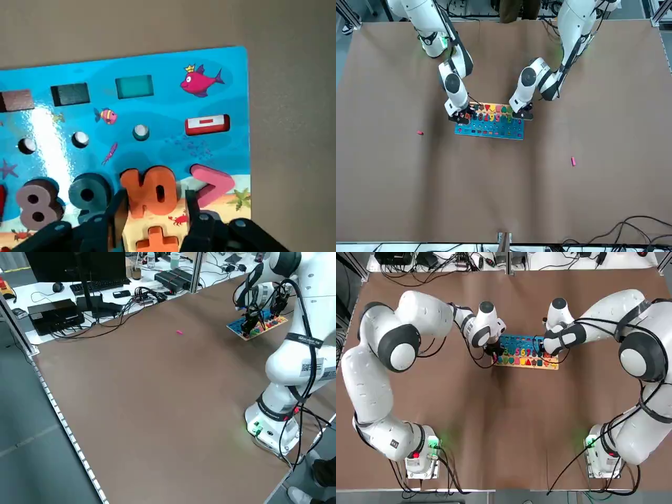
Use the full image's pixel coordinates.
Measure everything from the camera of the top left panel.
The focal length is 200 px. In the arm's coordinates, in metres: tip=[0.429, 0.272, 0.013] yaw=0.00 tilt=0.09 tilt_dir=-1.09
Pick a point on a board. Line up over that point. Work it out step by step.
Board: pixel (157, 99)
Where the gripper would land: (157, 197)
Gap right in the picture ≈ 0.001 m
Gap up in the picture ≈ 0.074 m
Picture right, in the arm's axes = (cos(yaw), sin(yaw)) = (cos(0.00), sin(0.00)) = (1.000, 0.000)
Picture up, in the arm's axes = (-sin(yaw), cos(yaw)) = (0.000, 1.000)
Move = gap right * picture right + gap up * picture up = 0.001 * (1.000, 0.000) + 0.074 * (0.000, 1.000) = (0.001, 0.074) m
Target = tip + move = (0.429, 0.272) + (0.001, 0.074) = (0.430, 0.346) m
Length of the move = sqrt(0.001^2 + 0.074^2) = 0.074 m
Lined up to begin with (within 0.02 m)? 0.074 >= 0.02, so no
